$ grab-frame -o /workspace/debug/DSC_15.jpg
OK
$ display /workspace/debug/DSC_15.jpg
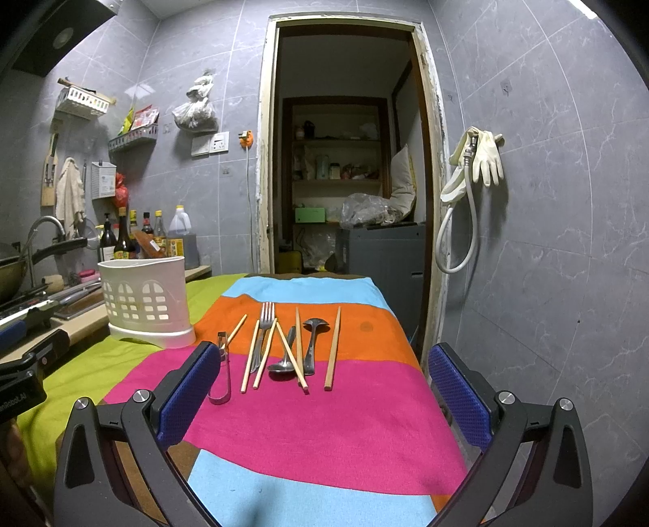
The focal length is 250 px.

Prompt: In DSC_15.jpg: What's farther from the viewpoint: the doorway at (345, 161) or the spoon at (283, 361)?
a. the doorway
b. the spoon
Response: a

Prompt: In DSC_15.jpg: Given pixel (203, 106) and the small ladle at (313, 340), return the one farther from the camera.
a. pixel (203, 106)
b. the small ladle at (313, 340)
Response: a

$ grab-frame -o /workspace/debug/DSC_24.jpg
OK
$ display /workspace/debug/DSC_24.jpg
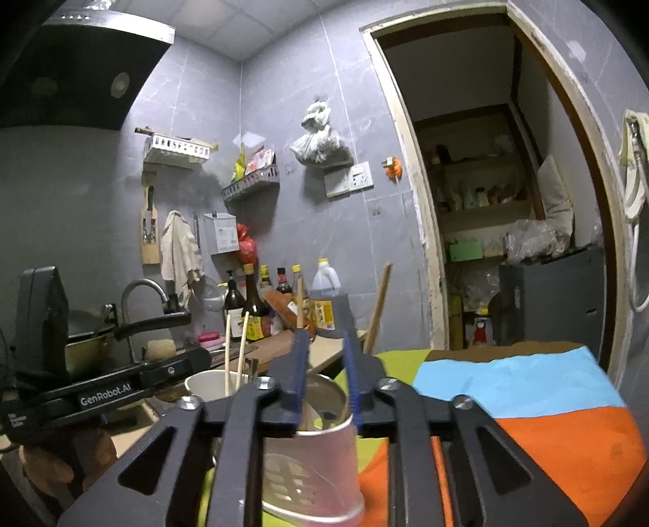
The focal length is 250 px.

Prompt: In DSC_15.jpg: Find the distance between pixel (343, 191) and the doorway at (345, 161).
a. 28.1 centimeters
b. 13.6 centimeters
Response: a

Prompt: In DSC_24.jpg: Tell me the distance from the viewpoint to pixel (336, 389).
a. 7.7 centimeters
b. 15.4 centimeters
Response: b

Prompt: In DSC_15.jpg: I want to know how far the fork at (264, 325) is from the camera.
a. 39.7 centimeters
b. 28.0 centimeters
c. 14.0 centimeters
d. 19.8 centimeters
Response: a

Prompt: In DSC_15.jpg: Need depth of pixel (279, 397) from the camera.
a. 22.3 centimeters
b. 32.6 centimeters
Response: a

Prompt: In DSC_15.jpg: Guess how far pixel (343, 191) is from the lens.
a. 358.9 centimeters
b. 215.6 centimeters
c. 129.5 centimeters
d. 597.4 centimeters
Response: b

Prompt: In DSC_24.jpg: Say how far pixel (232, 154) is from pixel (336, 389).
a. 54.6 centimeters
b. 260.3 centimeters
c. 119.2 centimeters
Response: c

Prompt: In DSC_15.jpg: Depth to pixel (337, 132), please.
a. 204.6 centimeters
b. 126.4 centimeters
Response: a

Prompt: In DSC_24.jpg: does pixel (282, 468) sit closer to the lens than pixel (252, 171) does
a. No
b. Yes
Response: b

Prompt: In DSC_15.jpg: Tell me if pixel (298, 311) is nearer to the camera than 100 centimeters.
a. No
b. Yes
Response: b

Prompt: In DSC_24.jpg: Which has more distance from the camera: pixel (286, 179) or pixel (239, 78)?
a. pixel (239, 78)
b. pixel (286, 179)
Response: a

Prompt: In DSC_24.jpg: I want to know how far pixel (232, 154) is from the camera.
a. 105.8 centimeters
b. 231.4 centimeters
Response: a

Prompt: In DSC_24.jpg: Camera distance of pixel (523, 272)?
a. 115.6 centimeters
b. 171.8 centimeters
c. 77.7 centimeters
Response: c

